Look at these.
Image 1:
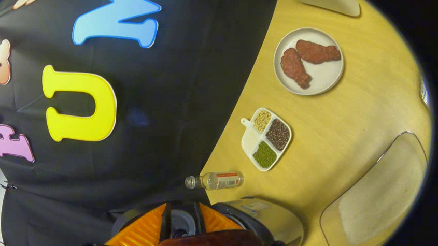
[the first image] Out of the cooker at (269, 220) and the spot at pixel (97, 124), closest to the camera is the cooker at (269, 220).
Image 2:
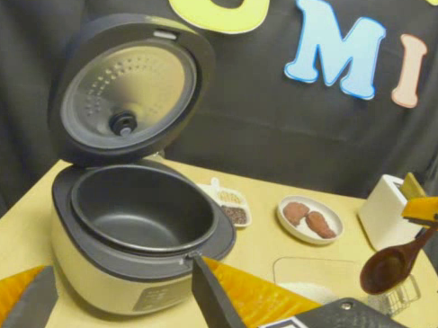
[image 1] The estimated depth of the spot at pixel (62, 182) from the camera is 21 inches.
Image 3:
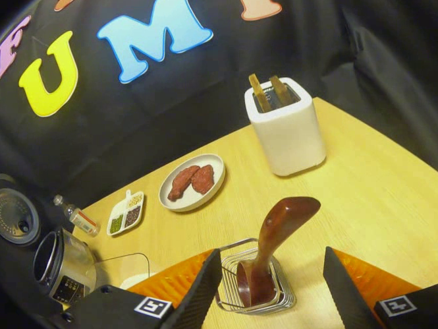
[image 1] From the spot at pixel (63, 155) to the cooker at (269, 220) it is 33 inches.
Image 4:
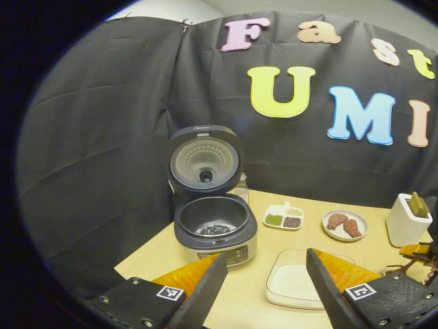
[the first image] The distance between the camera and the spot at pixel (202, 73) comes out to 22 inches.
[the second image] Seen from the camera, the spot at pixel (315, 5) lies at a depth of 31 inches.
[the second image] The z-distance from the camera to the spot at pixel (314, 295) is 21 inches.
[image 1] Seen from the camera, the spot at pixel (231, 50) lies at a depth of 21 inches.
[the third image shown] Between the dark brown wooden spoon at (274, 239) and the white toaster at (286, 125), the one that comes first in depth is the dark brown wooden spoon.
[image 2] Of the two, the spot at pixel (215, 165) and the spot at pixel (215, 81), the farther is the spot at pixel (215, 165).
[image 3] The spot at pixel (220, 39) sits 25 inches from the camera.
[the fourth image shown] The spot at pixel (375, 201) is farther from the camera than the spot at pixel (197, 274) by 21 inches.
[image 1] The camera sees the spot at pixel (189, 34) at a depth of 19 inches.
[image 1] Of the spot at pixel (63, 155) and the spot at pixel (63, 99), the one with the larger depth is the spot at pixel (63, 155).
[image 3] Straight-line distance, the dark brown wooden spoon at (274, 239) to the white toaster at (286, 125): 9 inches.
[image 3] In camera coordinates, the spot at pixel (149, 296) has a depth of 3 inches.
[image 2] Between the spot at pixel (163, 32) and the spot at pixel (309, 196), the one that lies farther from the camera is the spot at pixel (309, 196).
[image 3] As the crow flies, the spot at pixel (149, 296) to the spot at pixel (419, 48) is 35 inches.
